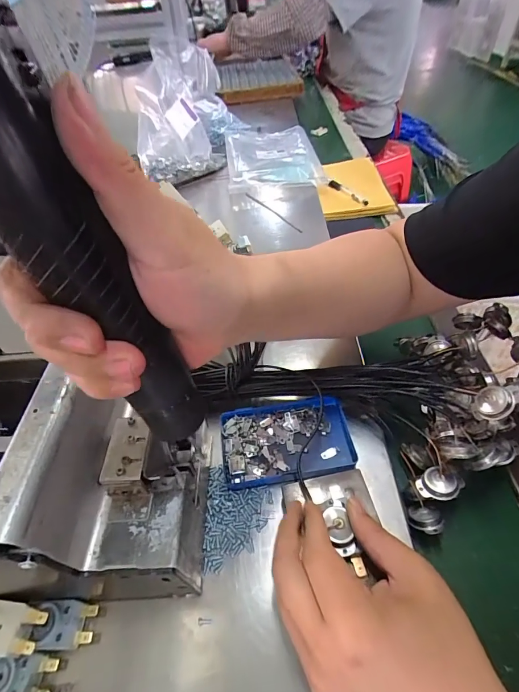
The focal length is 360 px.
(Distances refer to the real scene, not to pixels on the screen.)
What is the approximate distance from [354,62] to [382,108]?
191 mm

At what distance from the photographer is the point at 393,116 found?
1.377m

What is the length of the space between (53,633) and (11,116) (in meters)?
0.296

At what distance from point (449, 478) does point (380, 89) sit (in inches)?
57.55

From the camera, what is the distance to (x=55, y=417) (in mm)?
200

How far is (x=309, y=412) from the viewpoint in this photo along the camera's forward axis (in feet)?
1.125

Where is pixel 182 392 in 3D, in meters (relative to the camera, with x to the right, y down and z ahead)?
(-0.039, 0.024, 0.181)

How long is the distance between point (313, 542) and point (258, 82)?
4.579 feet

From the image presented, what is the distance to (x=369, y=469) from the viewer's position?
307 millimetres

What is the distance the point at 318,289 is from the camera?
239mm

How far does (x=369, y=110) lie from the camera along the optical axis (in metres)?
1.315

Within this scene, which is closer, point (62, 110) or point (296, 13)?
point (62, 110)

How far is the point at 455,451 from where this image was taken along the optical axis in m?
0.273

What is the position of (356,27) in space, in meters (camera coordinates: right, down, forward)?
(0.310, -1.017, 1.140)

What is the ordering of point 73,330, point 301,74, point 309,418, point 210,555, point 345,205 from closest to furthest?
point 73,330 → point 210,555 → point 309,418 → point 345,205 → point 301,74

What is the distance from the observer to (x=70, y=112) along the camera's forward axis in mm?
102

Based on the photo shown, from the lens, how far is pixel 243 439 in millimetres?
329

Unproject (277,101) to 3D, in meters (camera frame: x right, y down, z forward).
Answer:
(0.059, -0.775, 1.129)

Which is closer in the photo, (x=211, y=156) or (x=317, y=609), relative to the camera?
(x=317, y=609)

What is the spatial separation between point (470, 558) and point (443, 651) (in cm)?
12.6

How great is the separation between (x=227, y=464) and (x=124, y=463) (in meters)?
0.116

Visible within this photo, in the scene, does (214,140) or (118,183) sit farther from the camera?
(214,140)

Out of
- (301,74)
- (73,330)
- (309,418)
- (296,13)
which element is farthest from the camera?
(301,74)
